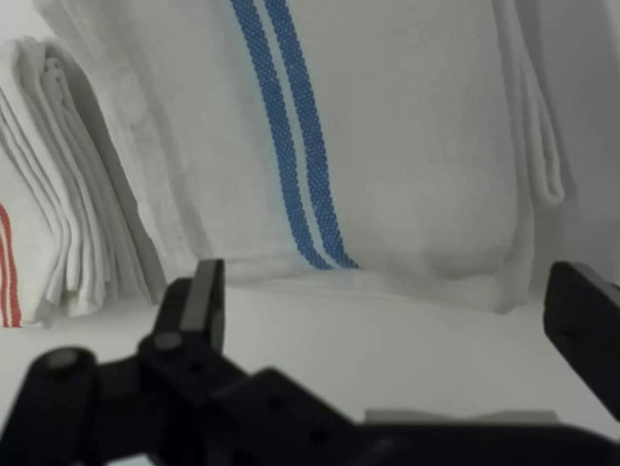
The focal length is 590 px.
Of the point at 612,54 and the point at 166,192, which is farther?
the point at 166,192

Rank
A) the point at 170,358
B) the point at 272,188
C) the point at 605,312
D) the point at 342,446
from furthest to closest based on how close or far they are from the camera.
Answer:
the point at 272,188 > the point at 605,312 > the point at 170,358 > the point at 342,446

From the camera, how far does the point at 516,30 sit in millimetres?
180

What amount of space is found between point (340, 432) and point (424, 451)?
0.013m

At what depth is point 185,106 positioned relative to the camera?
235mm

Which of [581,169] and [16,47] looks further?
[16,47]

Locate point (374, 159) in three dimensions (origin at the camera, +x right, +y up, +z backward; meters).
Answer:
(0.021, 0.025, -0.198)

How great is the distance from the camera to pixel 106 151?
31.2 centimetres

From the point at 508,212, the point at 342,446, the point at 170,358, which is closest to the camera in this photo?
the point at 342,446

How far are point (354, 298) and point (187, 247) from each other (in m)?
0.078

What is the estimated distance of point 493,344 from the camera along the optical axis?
245 millimetres

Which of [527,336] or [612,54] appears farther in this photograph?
[527,336]

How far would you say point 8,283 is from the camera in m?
0.344

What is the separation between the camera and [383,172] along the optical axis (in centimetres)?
19.7

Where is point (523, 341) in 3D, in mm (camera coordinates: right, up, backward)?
(83, -43, -238)

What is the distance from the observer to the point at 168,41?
0.226 meters

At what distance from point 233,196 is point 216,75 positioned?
0.049 metres

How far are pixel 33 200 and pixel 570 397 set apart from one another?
262 mm

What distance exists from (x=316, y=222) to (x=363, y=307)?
66 mm

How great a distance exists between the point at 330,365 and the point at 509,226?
137 millimetres

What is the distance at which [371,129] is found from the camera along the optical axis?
19.6 centimetres

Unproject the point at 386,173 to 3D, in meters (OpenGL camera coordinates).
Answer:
(0.025, 0.020, -0.196)

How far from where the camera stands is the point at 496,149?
0.583 ft
